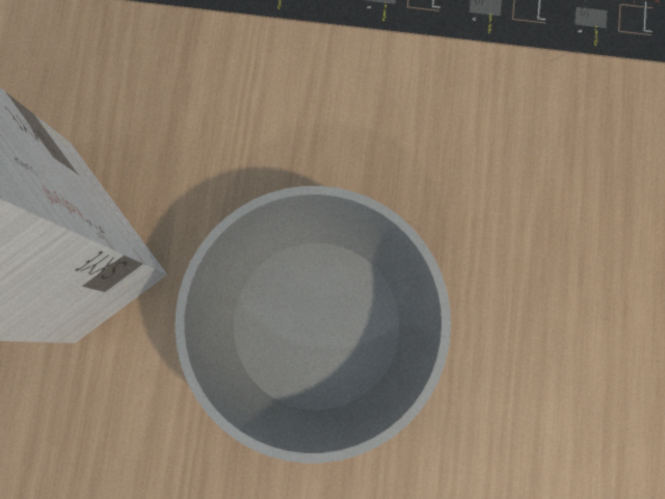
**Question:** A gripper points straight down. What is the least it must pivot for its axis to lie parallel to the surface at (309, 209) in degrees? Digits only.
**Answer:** 8

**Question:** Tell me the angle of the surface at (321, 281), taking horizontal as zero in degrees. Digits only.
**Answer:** 0

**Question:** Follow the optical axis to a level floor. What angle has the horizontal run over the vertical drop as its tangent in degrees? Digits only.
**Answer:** 9

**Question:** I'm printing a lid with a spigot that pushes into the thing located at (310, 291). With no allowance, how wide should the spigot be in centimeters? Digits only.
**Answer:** 10.4

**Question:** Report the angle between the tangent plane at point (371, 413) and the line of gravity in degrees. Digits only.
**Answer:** 18

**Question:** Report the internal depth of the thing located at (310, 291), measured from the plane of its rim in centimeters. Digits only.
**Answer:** 5.2

